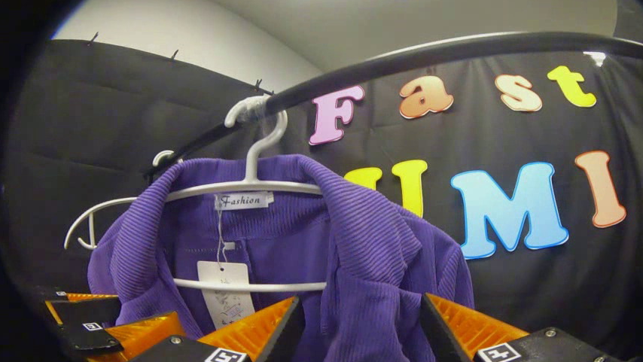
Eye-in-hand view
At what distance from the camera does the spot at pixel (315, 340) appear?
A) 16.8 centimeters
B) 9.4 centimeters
A
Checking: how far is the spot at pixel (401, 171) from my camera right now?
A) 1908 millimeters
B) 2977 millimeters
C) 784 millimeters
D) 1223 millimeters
C
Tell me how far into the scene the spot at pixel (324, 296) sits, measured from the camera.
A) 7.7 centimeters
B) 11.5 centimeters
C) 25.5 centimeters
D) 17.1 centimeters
D
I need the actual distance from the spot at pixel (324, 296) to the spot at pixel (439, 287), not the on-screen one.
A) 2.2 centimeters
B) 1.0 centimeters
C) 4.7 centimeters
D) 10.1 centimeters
D
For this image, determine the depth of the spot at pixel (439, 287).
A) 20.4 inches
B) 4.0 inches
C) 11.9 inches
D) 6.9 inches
D
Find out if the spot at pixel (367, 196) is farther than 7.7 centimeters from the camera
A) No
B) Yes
B
